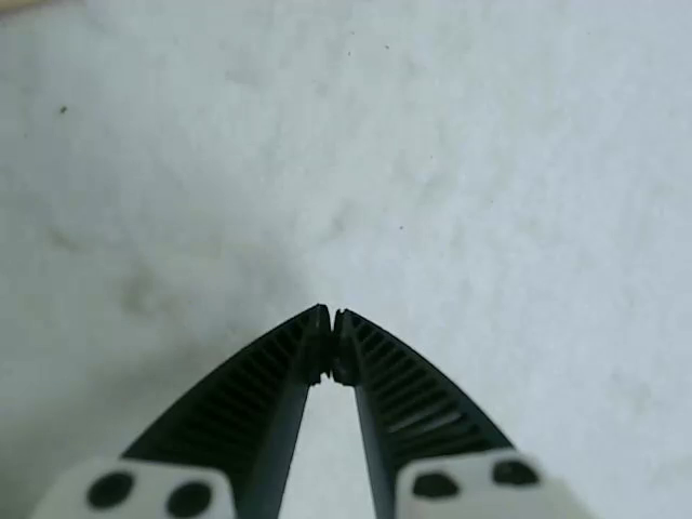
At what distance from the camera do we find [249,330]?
142mm

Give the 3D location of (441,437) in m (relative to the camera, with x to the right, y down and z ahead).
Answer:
(0.016, 0.032, 0.089)

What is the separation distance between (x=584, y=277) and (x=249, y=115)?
138 mm

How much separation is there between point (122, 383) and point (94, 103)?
0.07 meters

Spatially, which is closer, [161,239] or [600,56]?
[161,239]

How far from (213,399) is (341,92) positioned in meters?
0.10

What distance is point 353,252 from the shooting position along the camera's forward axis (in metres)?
0.16

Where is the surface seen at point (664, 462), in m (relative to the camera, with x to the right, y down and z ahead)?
(0.126, 0.082, 0.198)

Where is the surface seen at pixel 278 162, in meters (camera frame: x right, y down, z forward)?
(-0.023, -0.030, 0.149)

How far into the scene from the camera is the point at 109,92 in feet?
0.44

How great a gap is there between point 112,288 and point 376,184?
84mm

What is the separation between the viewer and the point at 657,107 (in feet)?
0.70

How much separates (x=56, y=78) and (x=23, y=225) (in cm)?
4.0

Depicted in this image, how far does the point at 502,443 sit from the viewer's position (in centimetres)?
8.7

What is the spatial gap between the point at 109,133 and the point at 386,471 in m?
0.11

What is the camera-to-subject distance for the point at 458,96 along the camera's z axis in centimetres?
17.5

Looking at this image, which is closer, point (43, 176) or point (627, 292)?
point (43, 176)

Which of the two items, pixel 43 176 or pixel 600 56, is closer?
pixel 43 176

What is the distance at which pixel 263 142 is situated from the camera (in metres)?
0.15

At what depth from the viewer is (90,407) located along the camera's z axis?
12.6 cm

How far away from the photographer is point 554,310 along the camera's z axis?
0.18 meters
